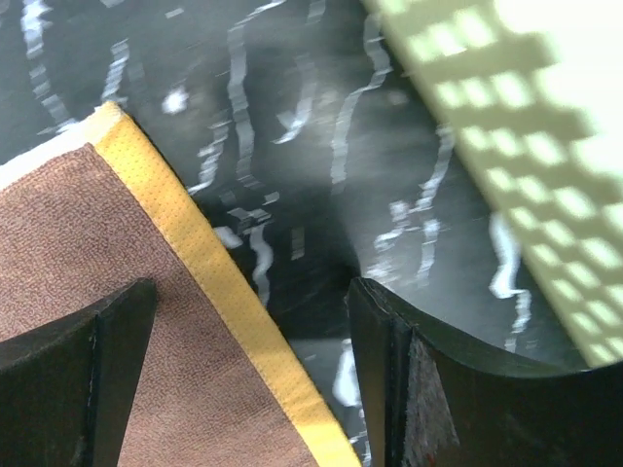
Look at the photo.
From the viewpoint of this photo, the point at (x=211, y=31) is 12.9 cm away.
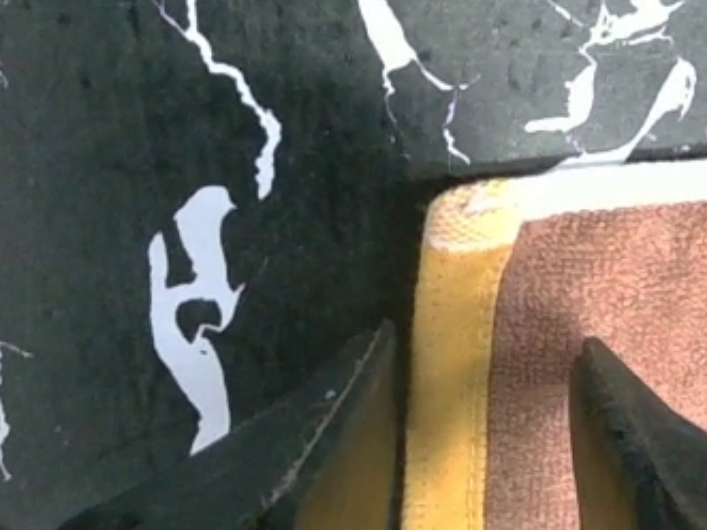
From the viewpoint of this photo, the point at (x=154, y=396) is 15.1 cm away.
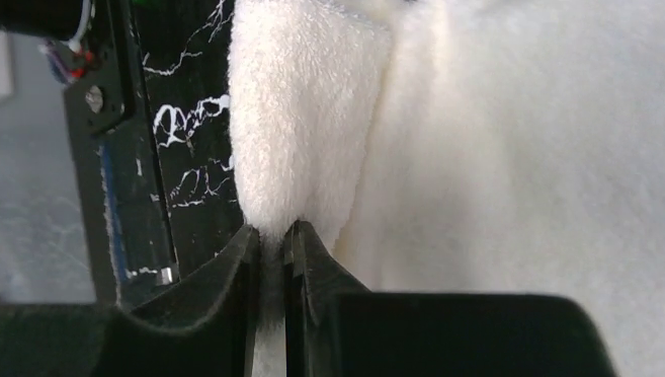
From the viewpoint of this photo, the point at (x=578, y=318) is 3.5 cm away.
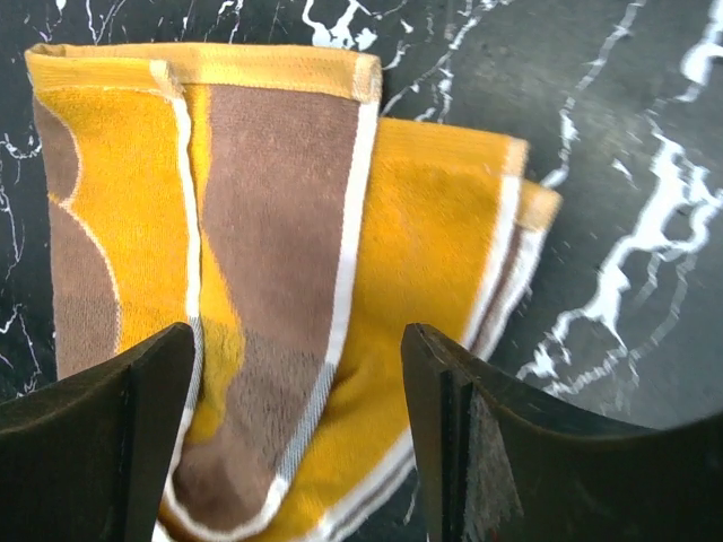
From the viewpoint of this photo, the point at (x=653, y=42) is 15.6 cm away.
